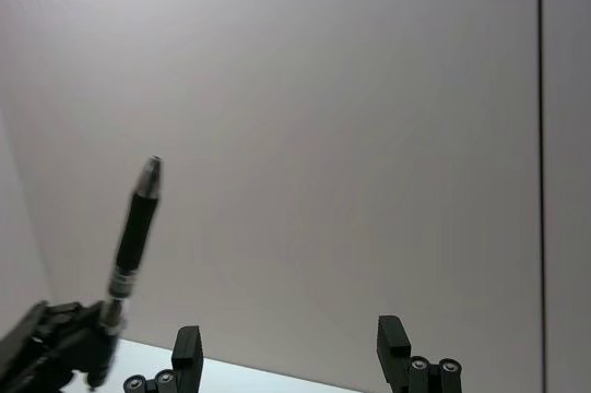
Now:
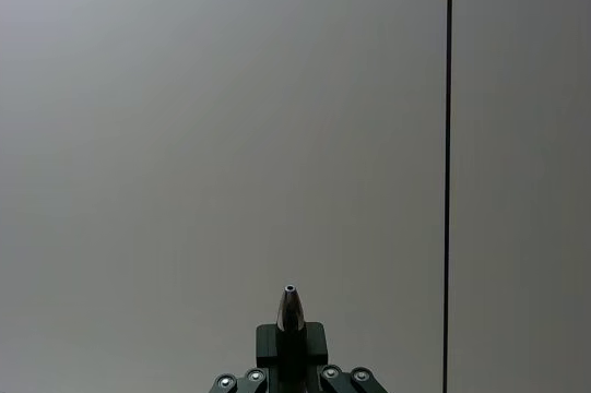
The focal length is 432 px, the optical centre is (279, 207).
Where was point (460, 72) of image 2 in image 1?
[545, 50]
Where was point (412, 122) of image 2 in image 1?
[497, 103]
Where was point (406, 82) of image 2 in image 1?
[489, 65]
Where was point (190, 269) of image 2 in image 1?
[297, 246]
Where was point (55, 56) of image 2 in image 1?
[174, 71]
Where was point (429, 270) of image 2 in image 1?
[520, 242]
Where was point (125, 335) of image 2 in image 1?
[245, 303]
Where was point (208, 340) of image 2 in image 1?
[315, 307]
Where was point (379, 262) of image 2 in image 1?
[470, 236]
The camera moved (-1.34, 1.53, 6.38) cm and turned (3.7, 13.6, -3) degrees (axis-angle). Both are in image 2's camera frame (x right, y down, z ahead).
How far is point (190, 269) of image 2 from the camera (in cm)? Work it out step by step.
Match in image 1: (297, 246)
Lens distortion: small
With the camera's turn undone = (297, 246) rotated by (-3.7, -13.6, 3) degrees = (190, 274)
Shift in y = 274 - 269 = 5 px, too small to triangulate
Estimated depth: about 54.1 cm
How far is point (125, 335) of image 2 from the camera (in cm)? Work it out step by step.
Match in image 1: (245, 303)
Lens distortion: small
With the camera's turn undone = (245, 303) rotated by (-3.7, -13.6, 3) degrees = (130, 334)
Shift in x = 130 - 125 = 5 px, too small to triangulate
Estimated depth: about 59.6 cm
